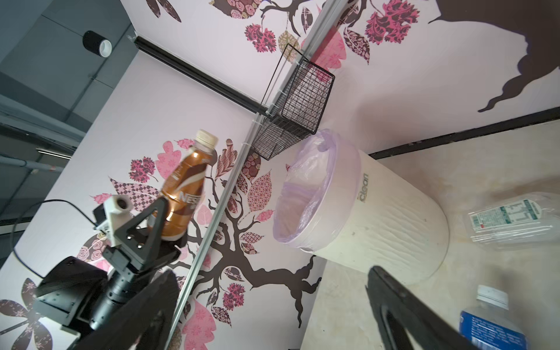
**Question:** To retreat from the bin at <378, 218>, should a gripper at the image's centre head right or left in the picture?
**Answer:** left

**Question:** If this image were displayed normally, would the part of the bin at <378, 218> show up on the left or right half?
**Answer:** right

